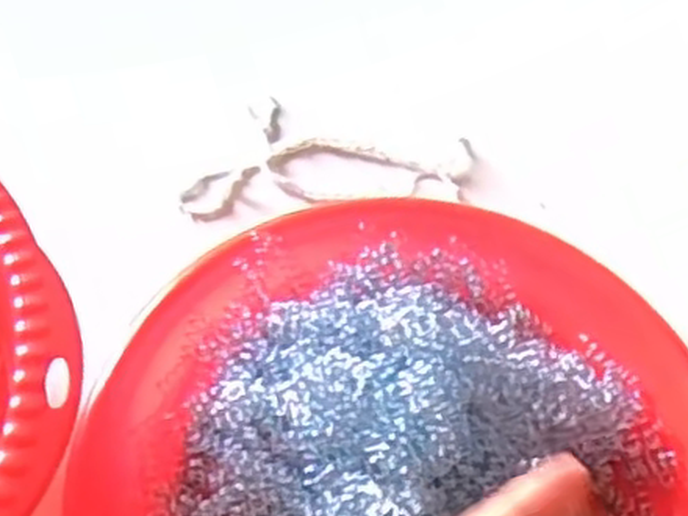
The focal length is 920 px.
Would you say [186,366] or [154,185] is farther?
[154,185]

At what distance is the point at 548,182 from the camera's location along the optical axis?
1.374ft

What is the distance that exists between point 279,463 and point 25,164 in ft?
0.61

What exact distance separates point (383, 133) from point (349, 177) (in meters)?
0.03

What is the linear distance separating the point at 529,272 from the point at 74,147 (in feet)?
0.69

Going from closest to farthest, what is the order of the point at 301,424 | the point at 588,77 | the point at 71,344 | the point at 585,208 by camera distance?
the point at 71,344
the point at 301,424
the point at 585,208
the point at 588,77

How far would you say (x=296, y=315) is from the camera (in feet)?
1.14

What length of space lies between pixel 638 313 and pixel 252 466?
0.16 metres

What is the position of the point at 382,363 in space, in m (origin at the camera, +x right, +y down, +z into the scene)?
(0.014, 0.039, 0.341)

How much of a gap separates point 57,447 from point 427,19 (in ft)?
0.99

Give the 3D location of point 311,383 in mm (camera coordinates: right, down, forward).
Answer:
(-11, 45, 331)

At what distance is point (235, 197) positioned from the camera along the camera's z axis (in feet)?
1.33

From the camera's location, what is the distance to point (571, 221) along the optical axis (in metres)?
0.41

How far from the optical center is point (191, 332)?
13.88 inches

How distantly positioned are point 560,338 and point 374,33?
18.9 centimetres

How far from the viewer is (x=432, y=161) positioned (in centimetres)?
42.1

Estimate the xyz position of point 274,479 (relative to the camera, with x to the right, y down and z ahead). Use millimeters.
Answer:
(-24, 75, 314)

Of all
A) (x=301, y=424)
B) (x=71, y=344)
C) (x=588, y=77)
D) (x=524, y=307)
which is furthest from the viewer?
(x=588, y=77)

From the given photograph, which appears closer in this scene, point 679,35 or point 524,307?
point 524,307

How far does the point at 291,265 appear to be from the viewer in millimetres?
367

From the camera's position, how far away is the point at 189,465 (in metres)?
0.33

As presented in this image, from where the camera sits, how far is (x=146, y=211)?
399 mm

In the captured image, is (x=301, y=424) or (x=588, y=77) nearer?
(x=301, y=424)
